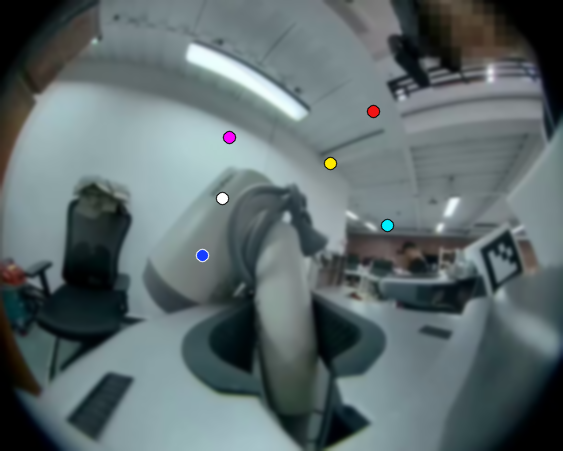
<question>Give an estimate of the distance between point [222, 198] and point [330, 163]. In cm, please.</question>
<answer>225.3 cm.</answer>
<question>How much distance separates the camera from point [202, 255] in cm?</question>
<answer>8.2 cm.</answer>
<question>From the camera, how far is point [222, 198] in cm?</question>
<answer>9.8 cm.</answer>
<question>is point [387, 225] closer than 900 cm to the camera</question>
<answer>Yes.</answer>
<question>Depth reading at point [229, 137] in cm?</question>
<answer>121.2 cm.</answer>
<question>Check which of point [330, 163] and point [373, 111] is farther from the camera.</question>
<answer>Point [330, 163].</answer>
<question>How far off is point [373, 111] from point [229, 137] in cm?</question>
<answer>153.7 cm.</answer>
